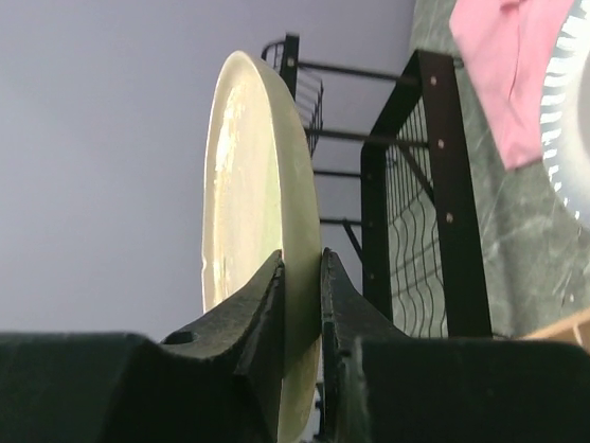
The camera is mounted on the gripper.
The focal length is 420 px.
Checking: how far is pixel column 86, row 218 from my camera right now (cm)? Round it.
around 84cm
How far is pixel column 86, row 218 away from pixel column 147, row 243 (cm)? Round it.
around 13cm
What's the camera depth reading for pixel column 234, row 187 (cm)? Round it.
around 28cm
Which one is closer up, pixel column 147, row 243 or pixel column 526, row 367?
pixel column 526, row 367
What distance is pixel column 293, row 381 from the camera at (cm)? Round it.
around 12cm
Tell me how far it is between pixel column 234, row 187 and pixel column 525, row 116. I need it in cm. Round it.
around 28cm
